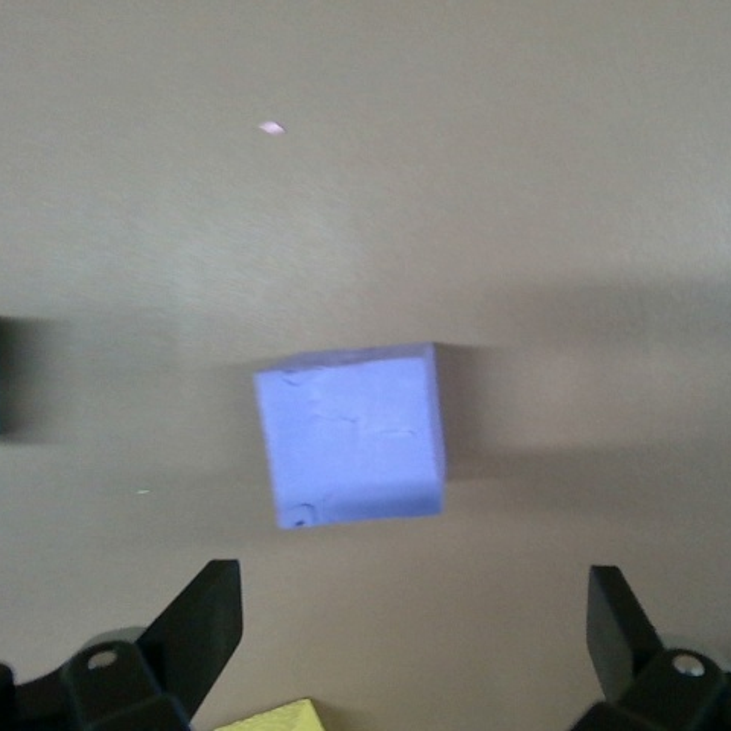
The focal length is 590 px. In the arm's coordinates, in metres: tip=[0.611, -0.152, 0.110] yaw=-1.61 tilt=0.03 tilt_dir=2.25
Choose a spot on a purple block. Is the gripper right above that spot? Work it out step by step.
Purple block: at (354, 434)
Spot straight below the gripper: (428, 523)
Error right in the image: about -0.026 m
Error up in the image: about 0.034 m
Image right, in the arm's axes = (cos(yaw), sin(yaw)) = (cos(-1.61), sin(-1.61)) = (-0.039, -0.999)
Image up, in the arm's axes = (-sin(yaw), cos(yaw)) = (0.999, -0.039)
Move = error right * image right + error up * image up = -0.026 * (-0.039, -0.999) + 0.034 * (0.999, -0.039) = (0.035, 0.025) m
Target = tip + move = (0.611, -0.152) + (0.035, 0.025) = (0.646, -0.127) m
Distance to move = sqrt(0.035^2 + 0.025^2) = 0.043 m
Lined up (within 0.02 m)? 0.043 >= 0.02, so no
